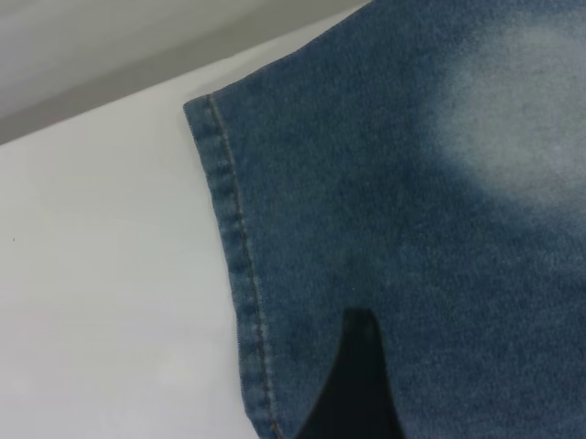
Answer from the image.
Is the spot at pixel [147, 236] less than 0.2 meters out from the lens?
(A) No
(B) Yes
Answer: A
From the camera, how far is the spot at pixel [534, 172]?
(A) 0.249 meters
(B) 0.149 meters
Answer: A
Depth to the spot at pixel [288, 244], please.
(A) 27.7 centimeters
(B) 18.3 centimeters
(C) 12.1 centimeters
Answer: A
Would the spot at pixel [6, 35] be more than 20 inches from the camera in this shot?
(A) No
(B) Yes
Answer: A
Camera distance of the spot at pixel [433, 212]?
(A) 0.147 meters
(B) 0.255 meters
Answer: B
